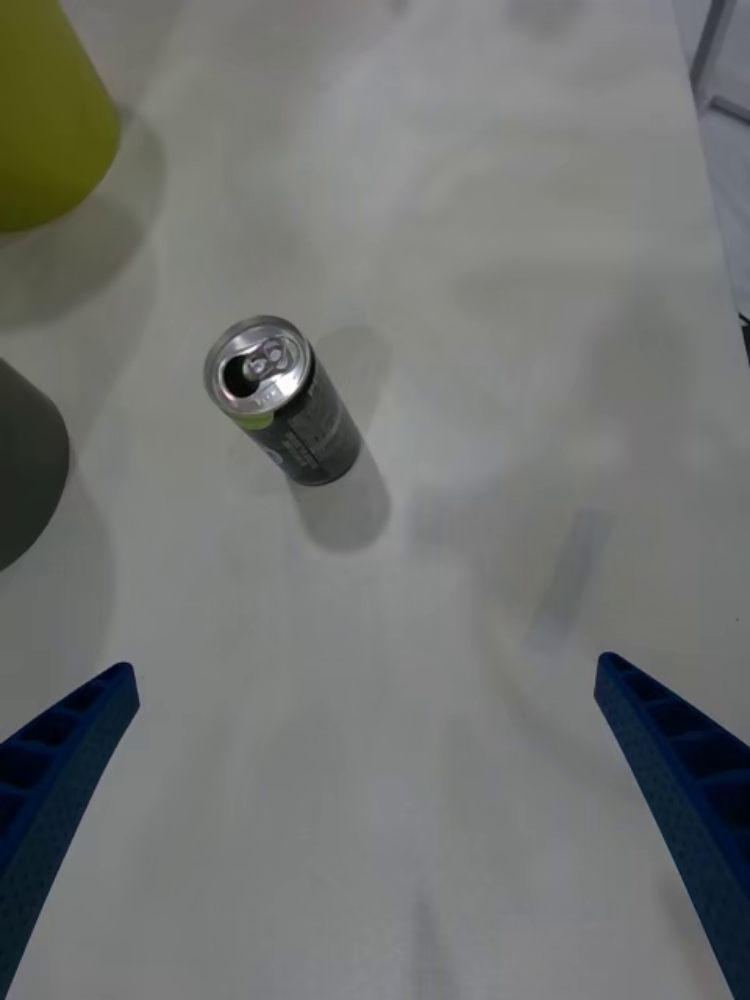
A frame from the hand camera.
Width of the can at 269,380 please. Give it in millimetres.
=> 48 millimetres.
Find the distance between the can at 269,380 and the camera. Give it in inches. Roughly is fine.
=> 11 inches.
